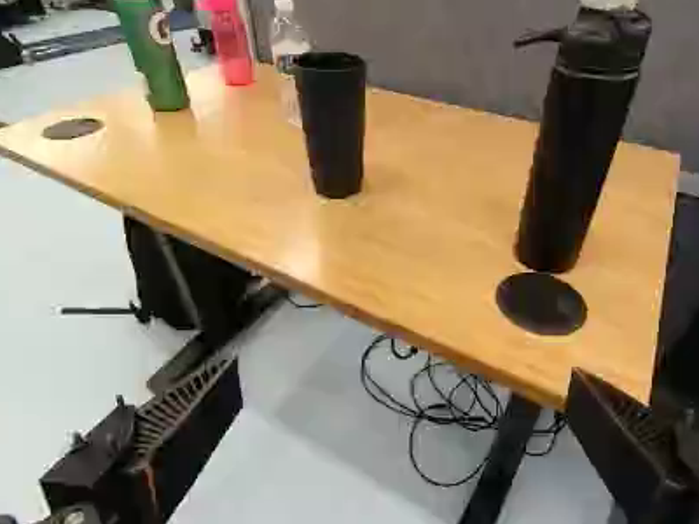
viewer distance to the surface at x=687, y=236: 755 mm
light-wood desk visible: yes
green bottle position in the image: x=151, y=49
